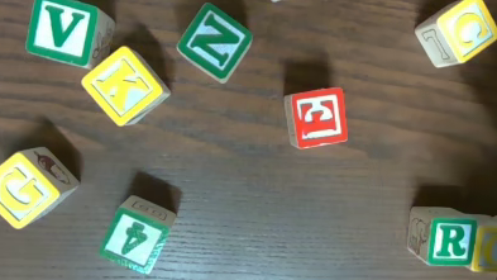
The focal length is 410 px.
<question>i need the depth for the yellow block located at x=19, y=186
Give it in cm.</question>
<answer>20.9 cm</answer>
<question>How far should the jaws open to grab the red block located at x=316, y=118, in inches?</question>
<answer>1.2 in</answer>
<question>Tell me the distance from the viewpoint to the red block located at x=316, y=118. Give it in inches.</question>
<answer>8.9 in</answer>
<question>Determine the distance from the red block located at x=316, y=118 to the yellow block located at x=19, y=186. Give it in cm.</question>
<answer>15.9 cm</answer>
